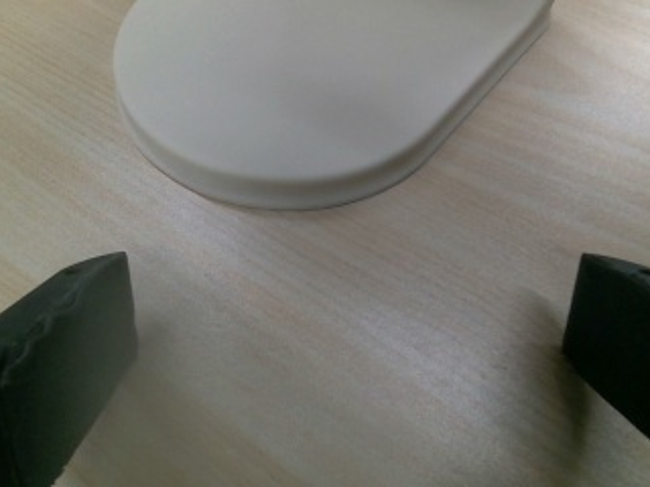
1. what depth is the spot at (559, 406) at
around 0.097 m
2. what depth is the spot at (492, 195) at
around 0.119 m
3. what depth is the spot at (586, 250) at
around 0.113 m
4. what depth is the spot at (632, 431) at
around 0.094 m
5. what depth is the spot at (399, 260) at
around 0.112 m
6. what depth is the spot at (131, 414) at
around 0.090 m
